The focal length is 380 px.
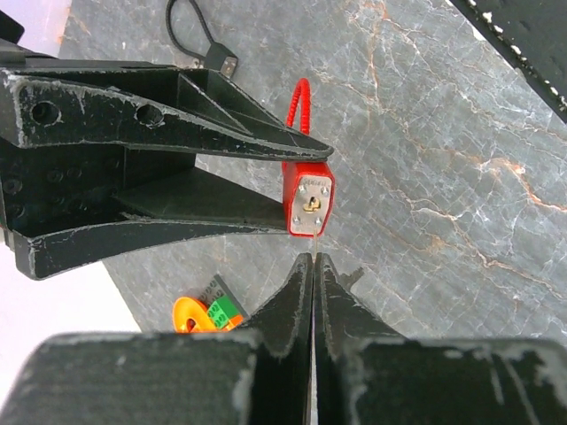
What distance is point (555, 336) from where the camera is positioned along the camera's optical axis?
0.287m

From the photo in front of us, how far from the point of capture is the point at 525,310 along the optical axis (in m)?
0.297

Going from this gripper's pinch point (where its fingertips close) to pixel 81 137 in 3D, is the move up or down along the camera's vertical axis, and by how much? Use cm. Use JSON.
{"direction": "up", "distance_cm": 4.5}

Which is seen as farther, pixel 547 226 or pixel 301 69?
pixel 301 69

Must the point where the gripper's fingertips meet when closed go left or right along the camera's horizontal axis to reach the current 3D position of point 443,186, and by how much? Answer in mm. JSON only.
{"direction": "right", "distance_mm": 126}

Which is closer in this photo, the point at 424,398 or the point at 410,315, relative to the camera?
the point at 424,398

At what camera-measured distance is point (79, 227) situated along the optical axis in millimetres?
157

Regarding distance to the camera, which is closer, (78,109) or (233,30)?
(78,109)

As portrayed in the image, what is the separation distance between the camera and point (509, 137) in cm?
28.0

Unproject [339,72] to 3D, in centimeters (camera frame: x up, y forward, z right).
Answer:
(13.4, 36.1, 5.4)

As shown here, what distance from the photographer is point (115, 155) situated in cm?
17.5

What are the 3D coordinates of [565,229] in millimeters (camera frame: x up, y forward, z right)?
(-13, 268, 212)

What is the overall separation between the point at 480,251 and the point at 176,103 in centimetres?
26.5

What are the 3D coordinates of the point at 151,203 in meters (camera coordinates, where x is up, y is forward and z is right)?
(0.004, 0.181, -0.059)

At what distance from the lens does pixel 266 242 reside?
471 millimetres

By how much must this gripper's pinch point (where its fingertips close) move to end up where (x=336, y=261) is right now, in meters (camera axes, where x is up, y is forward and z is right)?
(-0.034, 0.261, 0.045)

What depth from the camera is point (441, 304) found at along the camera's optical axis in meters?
0.343

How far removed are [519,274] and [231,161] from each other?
1.097 ft

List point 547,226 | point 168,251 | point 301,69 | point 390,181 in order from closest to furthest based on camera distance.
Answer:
point 547,226, point 390,181, point 301,69, point 168,251

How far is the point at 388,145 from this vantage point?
1.131 feet

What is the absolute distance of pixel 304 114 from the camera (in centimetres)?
22.0

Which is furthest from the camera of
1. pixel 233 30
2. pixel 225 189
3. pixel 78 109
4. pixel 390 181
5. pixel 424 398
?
pixel 233 30

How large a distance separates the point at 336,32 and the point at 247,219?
9.85 inches

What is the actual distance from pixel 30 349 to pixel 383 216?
1.996 feet

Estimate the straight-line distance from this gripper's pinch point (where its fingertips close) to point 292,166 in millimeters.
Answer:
50

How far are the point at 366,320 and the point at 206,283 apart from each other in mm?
507
